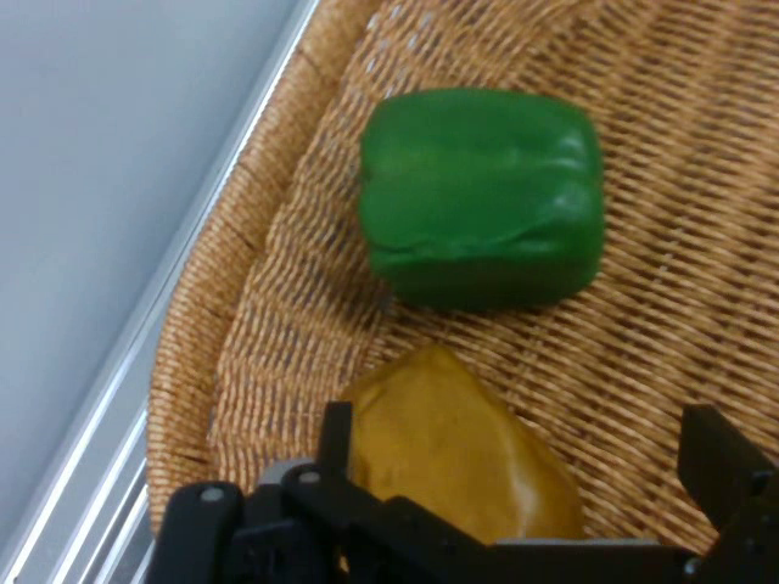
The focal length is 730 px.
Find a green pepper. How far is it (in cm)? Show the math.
Pixel: (480, 195)
Opposite edges: (359, 199), (603, 199)
Apparent span = 603 - 359 = 244 px
Physical span: about 7.8 cm
Distance from the camera = focal length * physical span / apparent span = 730 * 7.8 / 244 = 23.3 cm
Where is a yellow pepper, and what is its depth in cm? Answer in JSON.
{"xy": [457, 456], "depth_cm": 22.3}
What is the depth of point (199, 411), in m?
0.277
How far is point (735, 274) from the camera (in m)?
0.251
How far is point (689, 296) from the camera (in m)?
0.254
